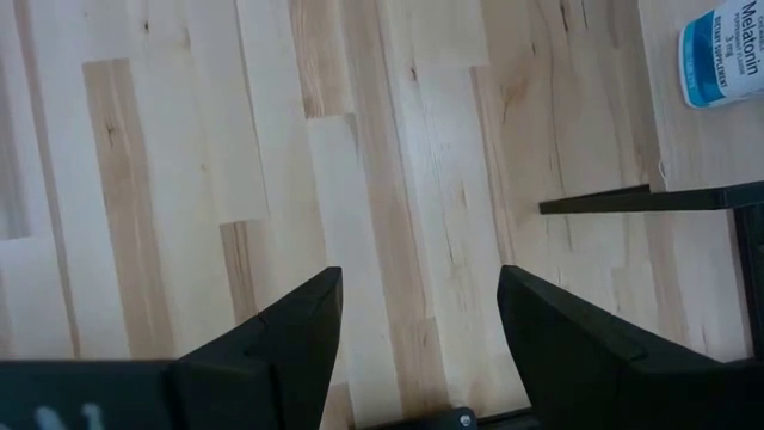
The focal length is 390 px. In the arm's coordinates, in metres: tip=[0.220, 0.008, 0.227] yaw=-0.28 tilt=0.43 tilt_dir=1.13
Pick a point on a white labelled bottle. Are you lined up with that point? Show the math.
White labelled bottle: at (722, 54)
Spot straight below the gripper: (376, 254)
Gap right in the image ≈ 0.162 m
Gap up in the image ≈ 0.105 m
Image right, in the arm's axes = (cos(yaw), sin(yaw)) = (cos(-0.28), sin(-0.28)) = (0.961, -0.276)
Image up, in the arm's axes = (-sin(yaw), cos(yaw)) = (0.276, 0.961)
Move = gap right × image right + gap up × image up = 0.162 × (0.961, -0.276) + 0.105 × (0.276, 0.961) = (0.185, 0.056) m
New position = tip + move = (0.220, 0.008) + (0.185, 0.056) = (0.405, 0.064) m
Length of the move = √(0.185² + 0.056²) = 0.193 m
Lined up (within 0.02 m)? 0.193 ≥ 0.02, so no
